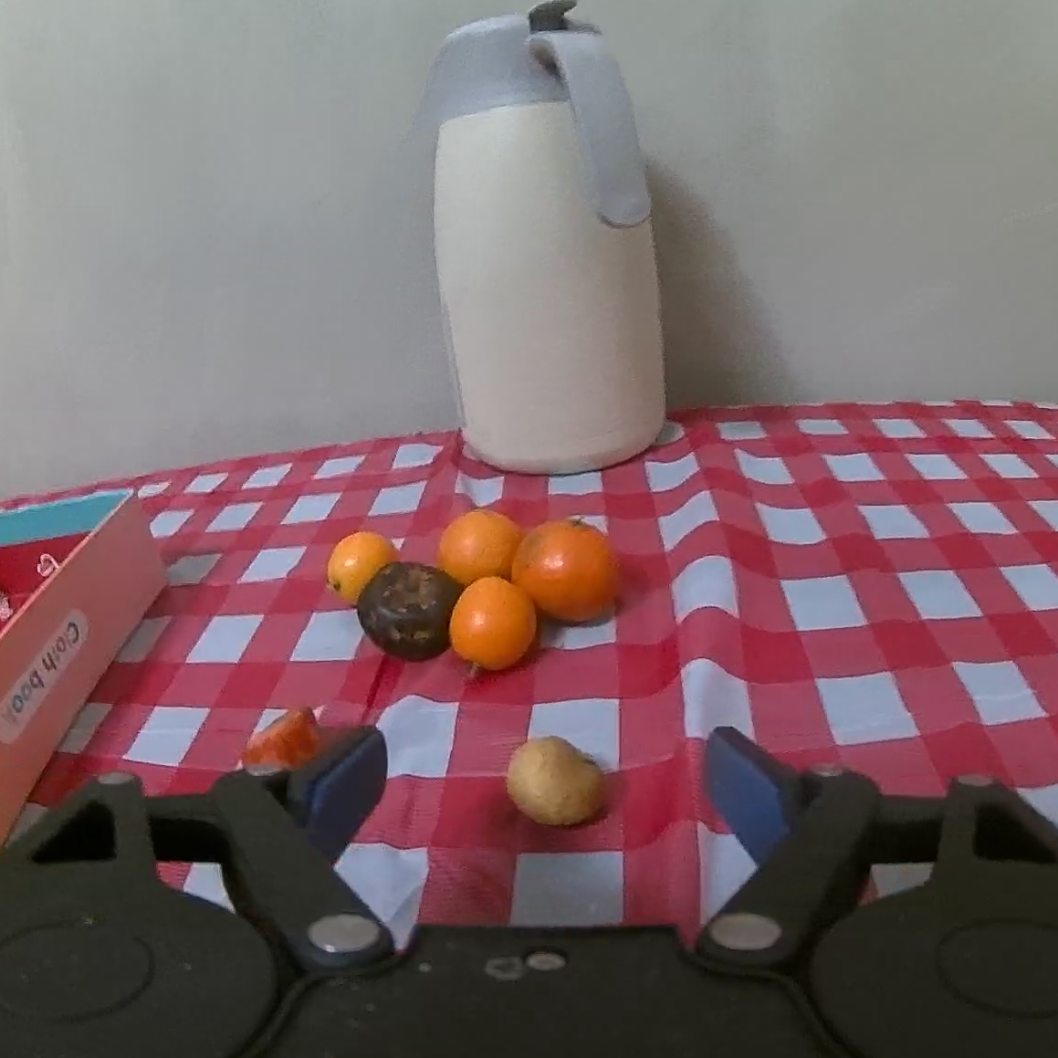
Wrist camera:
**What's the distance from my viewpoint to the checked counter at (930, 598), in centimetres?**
25.2

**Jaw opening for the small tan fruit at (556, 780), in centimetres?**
3.0

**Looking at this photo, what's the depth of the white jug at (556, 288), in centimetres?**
32.8

